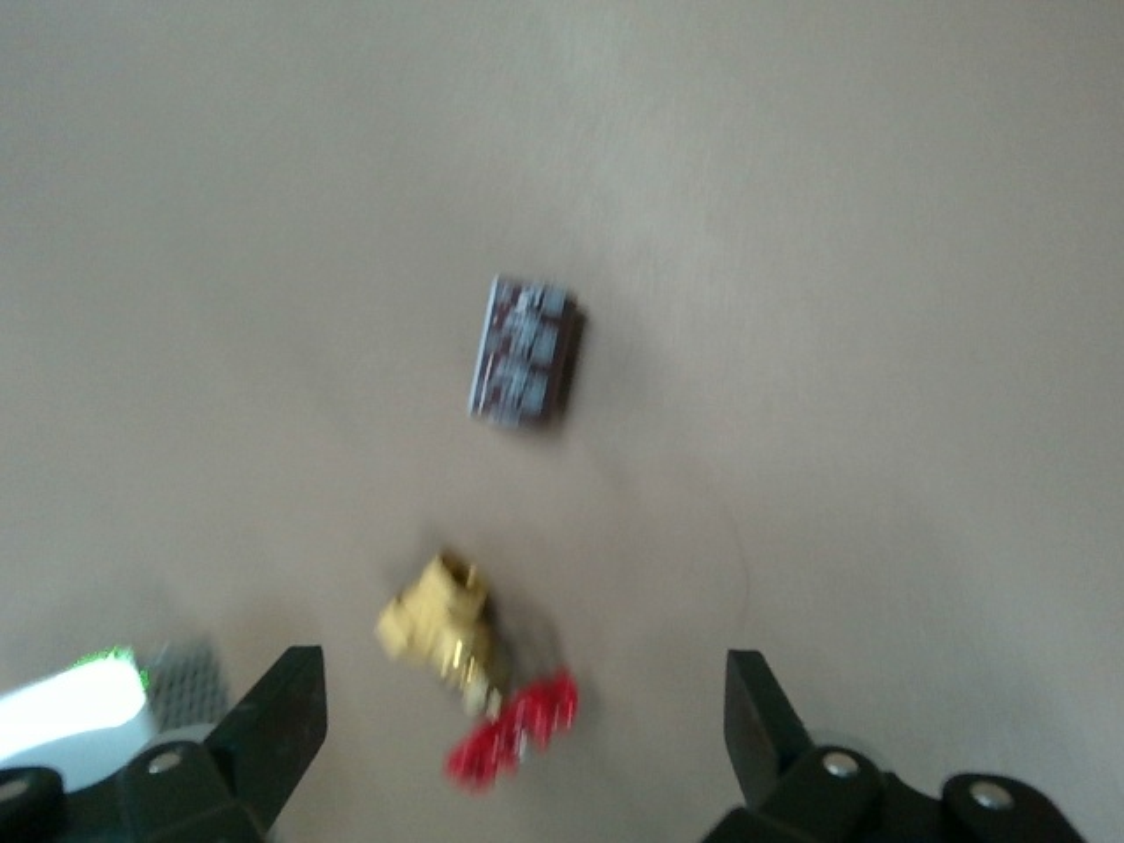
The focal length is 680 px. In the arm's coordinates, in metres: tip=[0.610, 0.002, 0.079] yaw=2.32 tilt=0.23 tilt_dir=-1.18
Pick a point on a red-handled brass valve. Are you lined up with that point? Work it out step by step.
Red-handled brass valve: at (475, 677)
Spot straight below the gripper: (590, 597)
Offset right in the image: about -0.035 m
Offset up in the image: about -0.022 m
Image right, in the arm's axes = (cos(yaw), sin(yaw)) = (cos(2.32), sin(2.32)) = (-0.681, 0.732)
Image up, in the arm's axes = (-sin(yaw), cos(yaw)) = (-0.732, -0.681)
Move = offset right * image right + offset up * image up = -0.035 * (-0.681, 0.732) + (-0.022) * (-0.732, -0.681) = (0.040, -0.011) m
Goal = tip + move = (0.610, 0.002) + (0.040, -0.011) = (0.650, -0.009) m
Length of the move = sqrt(0.040^2 + (-0.011)^2) = 0.041 m
Lined up (within 0.02 m)? 0.041 >= 0.02, so no
